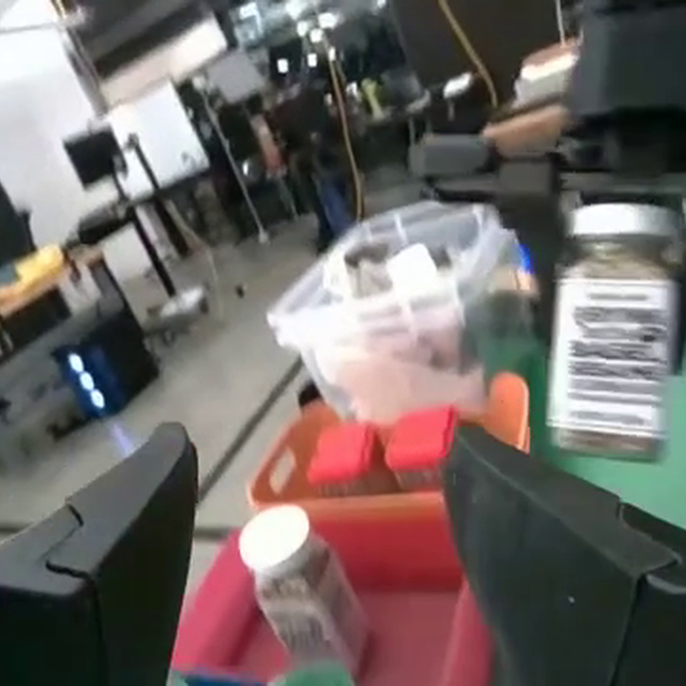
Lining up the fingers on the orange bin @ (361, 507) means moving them 6 centimetres to the right and 18 centimetres down.
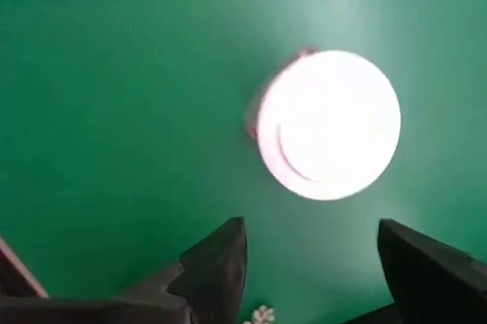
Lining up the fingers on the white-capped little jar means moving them 0 centimetres to the right and 3 centimetres up.
